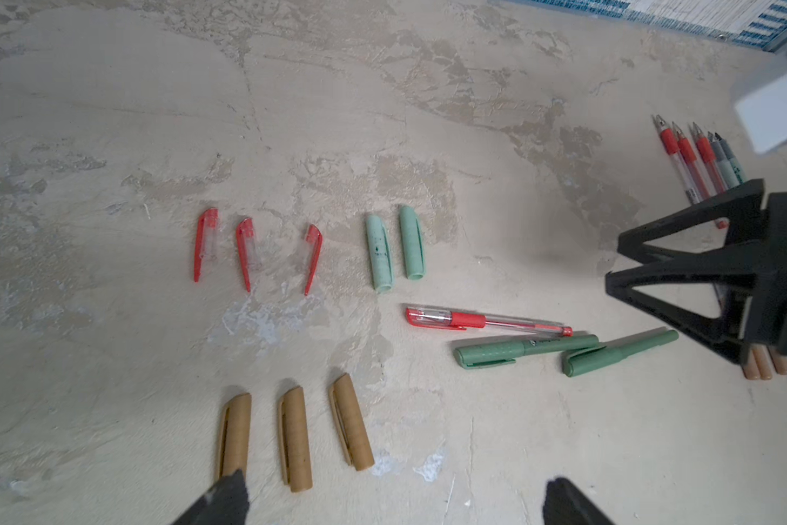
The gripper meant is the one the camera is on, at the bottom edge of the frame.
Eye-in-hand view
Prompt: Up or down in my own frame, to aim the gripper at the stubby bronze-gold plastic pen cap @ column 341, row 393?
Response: down

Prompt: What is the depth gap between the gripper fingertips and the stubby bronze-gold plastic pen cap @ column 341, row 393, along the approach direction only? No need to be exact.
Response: 13 centimetres

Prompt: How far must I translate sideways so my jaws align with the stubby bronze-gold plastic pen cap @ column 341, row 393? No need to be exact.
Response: 3 centimetres to the left

